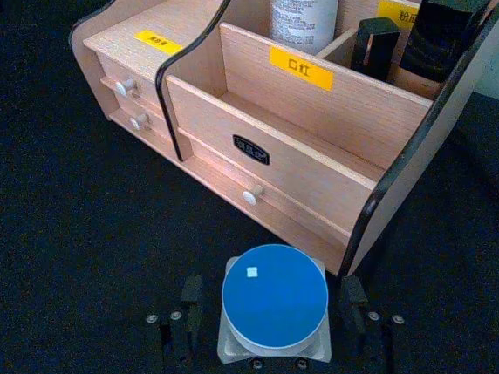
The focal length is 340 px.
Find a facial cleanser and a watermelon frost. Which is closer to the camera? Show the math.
Facial cleanser: pixel (302, 8), depth ≈ 21.6 cm
Watermelon frost: pixel (275, 295), depth ≈ 16.9 cm
Compare the depths: 16.9 < 21.6
Closer: watermelon frost
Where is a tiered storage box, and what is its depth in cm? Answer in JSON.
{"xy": [276, 152], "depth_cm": 20.3}
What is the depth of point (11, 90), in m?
0.395
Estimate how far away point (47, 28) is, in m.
0.491
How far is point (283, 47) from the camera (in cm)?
22.6
